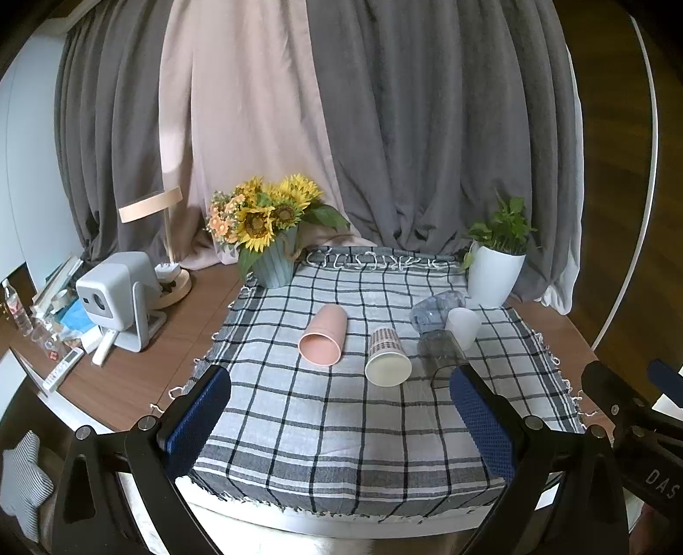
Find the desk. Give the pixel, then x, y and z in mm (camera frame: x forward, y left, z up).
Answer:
(178, 344), at (486, 353, -140)

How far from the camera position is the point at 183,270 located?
0.708 metres

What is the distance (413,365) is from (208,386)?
42.3 centimetres

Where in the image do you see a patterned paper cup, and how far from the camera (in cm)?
[387, 357], 39.5 cm

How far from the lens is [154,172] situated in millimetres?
667

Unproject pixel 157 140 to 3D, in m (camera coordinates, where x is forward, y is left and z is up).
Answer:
(0.613, 0.578, 0.444)

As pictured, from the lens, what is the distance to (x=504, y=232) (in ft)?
1.718

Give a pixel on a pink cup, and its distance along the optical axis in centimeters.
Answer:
(324, 335), 42.0 centimeters

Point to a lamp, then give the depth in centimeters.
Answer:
(153, 205), 48.9 centimeters

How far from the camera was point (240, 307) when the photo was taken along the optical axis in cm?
59.9

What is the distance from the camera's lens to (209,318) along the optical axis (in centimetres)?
56.7

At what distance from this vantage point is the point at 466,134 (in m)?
0.585

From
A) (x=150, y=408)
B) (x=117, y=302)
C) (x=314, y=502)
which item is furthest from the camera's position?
(x=117, y=302)

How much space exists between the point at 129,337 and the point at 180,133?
1.863ft

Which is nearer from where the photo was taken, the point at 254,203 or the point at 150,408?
the point at 150,408

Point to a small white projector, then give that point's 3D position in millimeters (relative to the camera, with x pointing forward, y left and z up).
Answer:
(120,300), at (387, 434, -39)

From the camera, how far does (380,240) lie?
780mm

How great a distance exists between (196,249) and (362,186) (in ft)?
1.907

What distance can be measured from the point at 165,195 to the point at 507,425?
691 mm

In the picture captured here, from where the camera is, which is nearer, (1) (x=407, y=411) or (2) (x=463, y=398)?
(2) (x=463, y=398)

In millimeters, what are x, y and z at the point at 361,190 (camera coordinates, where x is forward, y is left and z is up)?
(694, -55, 235)

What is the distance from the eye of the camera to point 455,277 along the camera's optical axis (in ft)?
2.374
